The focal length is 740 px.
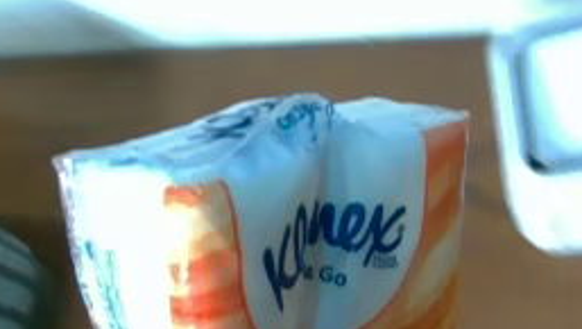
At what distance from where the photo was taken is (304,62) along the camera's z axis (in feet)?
1.996

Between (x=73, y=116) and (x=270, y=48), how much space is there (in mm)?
218

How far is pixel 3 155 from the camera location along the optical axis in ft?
2.431

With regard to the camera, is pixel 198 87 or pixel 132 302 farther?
pixel 198 87

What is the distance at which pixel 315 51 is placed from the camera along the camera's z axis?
0.608m

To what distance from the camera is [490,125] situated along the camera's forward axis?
1.693 feet

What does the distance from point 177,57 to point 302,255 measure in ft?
1.996

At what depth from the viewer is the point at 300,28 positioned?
606mm

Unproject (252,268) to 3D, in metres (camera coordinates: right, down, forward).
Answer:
(-0.004, 0.011, 0.077)

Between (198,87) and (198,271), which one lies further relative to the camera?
(198,87)

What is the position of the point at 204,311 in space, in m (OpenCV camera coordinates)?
(-0.009, 0.015, 0.075)

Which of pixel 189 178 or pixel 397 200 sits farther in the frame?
pixel 397 200

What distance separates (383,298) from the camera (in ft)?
0.338

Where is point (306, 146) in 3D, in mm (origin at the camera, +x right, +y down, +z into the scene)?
(2, -2, 87)

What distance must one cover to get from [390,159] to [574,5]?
1.270ft

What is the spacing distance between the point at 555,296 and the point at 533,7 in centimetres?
19.1

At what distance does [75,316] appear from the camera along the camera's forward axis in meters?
0.614

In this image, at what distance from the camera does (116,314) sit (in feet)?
0.276

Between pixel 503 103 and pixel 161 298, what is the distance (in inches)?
15.68

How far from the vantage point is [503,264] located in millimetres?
477

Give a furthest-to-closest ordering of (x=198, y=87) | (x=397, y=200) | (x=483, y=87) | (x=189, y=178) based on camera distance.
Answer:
(x=198, y=87) > (x=483, y=87) > (x=397, y=200) > (x=189, y=178)

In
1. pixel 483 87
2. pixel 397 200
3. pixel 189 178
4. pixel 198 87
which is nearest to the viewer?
pixel 189 178

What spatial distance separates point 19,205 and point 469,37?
440 mm
